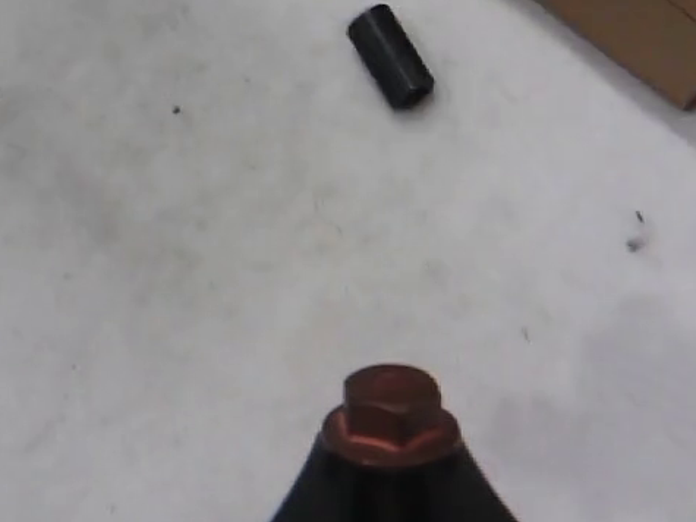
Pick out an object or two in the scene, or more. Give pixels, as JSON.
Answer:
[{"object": "copper hex-head bolt", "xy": [391, 408]}]

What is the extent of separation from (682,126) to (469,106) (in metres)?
0.075

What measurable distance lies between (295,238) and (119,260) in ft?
0.205

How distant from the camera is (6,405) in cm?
26.0

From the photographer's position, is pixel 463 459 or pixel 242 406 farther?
pixel 242 406

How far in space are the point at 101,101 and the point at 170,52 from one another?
0.030 metres

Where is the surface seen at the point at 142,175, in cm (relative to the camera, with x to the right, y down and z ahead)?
(-7.2, -3.0, 25.9)

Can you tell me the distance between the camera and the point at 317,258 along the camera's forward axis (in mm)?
255

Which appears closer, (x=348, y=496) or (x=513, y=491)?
(x=348, y=496)

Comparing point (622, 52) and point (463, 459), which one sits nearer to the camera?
point (463, 459)

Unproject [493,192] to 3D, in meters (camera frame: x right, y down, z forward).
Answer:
(0.052, -0.024, 0.252)

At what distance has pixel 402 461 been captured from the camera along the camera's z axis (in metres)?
0.094

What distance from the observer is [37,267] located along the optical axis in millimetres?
261

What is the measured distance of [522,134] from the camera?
25.2 centimetres

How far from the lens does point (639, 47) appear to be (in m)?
0.236

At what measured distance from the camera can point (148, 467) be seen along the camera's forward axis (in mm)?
257

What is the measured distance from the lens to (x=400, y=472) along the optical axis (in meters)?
0.093
